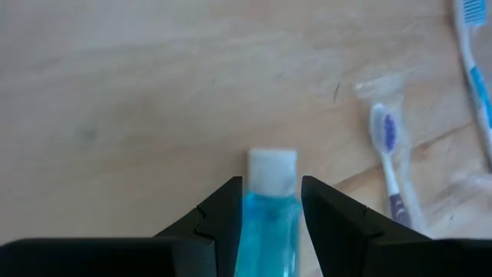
**Question:** Quick one: depth of the blue toothpaste tube at 270,223? (in m)
**Answer:** 0.117

